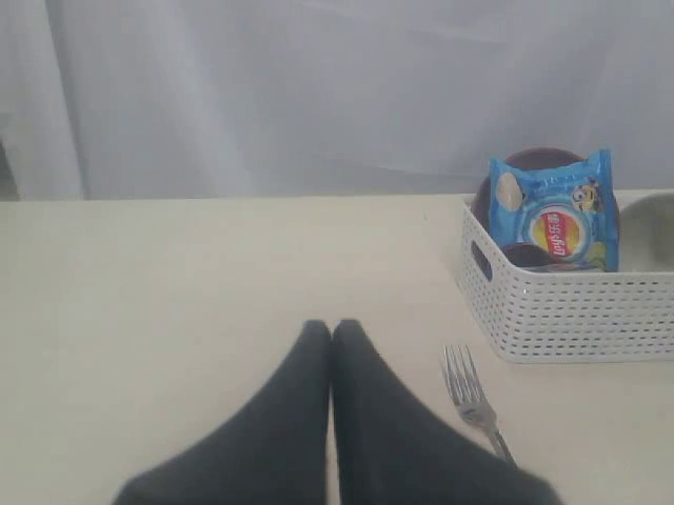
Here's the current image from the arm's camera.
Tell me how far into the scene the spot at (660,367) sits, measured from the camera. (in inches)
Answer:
It's 16.7 in away.
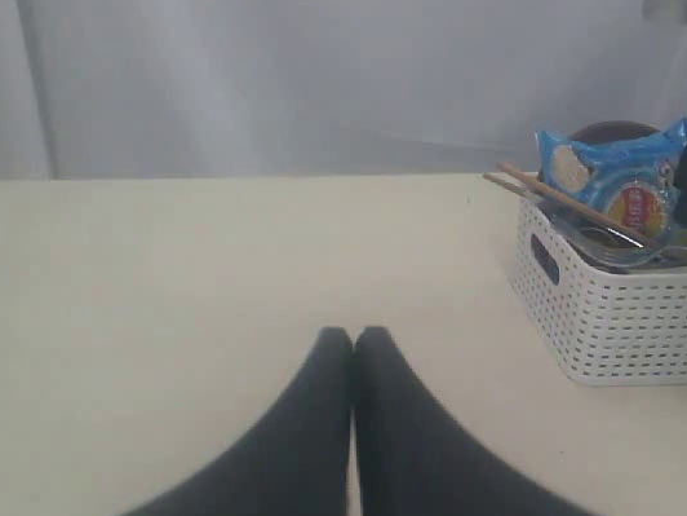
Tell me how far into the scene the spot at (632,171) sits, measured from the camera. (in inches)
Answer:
It's 17.0 in away.
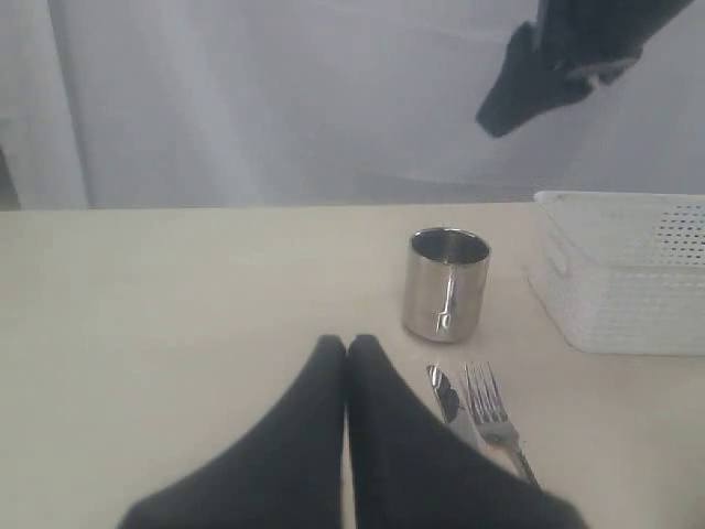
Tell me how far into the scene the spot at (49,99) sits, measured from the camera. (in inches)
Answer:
It's 29.8 in away.
